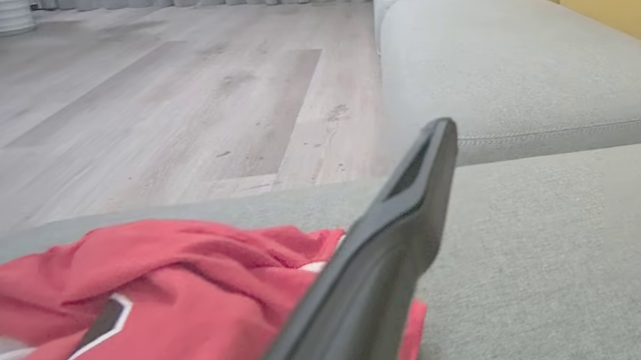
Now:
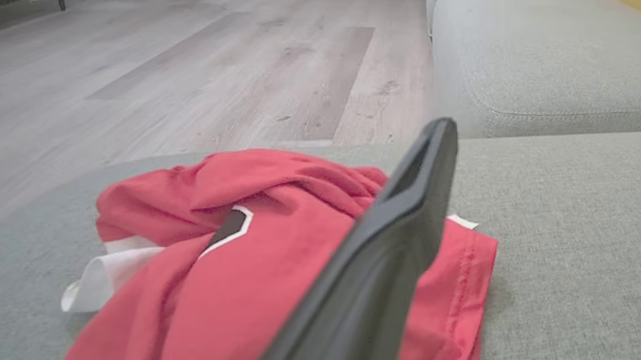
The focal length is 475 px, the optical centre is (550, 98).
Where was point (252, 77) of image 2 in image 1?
[189, 111]
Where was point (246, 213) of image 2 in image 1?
[124, 303]
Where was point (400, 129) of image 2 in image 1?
[351, 156]
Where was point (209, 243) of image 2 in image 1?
[79, 345]
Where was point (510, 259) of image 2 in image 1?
[445, 320]
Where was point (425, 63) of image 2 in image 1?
[376, 83]
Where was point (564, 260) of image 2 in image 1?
[506, 314]
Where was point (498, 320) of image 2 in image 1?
out of view
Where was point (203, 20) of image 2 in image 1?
[135, 52]
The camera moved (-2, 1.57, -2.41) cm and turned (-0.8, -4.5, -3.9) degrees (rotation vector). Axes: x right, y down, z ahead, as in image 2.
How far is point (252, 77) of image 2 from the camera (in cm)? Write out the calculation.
Match in image 1: (189, 111)
Lens distortion: too large to triangulate
Depth by eye ≈ 153.2 cm
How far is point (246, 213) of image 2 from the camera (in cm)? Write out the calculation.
Match in image 1: (124, 303)
Lens distortion: too large to triangulate
Depth by eye ≈ 22.9 cm
